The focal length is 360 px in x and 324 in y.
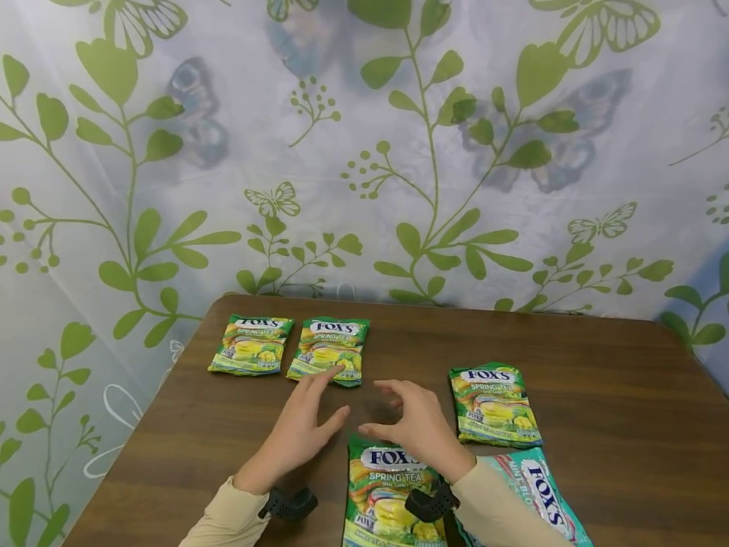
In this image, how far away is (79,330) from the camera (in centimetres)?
55.4

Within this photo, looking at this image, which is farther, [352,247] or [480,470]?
[352,247]

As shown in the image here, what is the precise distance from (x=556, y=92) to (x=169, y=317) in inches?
32.38

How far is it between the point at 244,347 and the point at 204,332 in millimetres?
115

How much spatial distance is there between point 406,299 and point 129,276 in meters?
0.557

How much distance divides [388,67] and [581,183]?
1.171 feet

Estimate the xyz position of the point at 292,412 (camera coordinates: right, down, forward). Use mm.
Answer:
(-95, 205, 476)

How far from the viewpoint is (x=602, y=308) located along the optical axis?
0.777m

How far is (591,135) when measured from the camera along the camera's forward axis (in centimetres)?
51.1

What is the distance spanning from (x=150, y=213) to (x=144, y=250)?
0.078m

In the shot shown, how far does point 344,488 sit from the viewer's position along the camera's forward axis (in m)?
0.493

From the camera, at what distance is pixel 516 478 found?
49.2cm

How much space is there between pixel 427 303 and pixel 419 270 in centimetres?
11.6

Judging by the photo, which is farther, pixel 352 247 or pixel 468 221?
pixel 352 247

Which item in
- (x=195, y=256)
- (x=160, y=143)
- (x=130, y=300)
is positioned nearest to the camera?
(x=160, y=143)

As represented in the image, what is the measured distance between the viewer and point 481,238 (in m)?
0.678

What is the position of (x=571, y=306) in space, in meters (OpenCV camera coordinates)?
(0.466, 0.081, 0.788)

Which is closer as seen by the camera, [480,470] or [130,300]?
[480,470]

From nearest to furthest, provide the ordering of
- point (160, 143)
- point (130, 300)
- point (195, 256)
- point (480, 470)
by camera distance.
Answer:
point (480, 470)
point (160, 143)
point (130, 300)
point (195, 256)

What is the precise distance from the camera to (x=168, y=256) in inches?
28.37

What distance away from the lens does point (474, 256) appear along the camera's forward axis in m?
0.709

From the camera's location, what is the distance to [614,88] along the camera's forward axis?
46.8 centimetres

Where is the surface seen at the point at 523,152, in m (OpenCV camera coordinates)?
(0.251, -0.211, 0.553)
